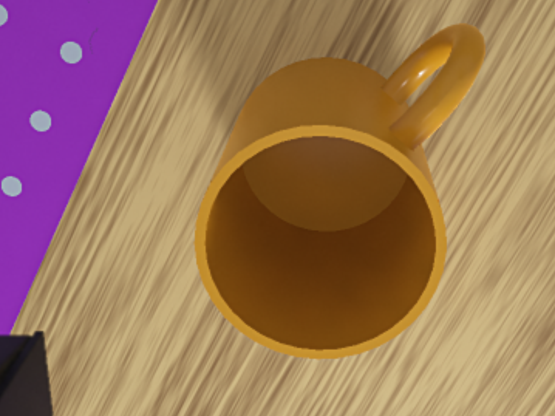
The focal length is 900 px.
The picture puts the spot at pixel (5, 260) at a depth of 37 cm.
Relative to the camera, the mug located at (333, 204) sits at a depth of 35 cm.
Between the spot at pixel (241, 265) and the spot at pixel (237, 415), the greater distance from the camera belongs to the spot at pixel (237, 415).
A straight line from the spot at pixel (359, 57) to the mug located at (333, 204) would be 6 cm long.
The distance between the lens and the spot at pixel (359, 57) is 33 cm.
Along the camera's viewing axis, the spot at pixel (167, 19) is 33 cm out.
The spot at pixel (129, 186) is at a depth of 35 cm.
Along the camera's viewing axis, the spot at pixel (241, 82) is 34 cm out.
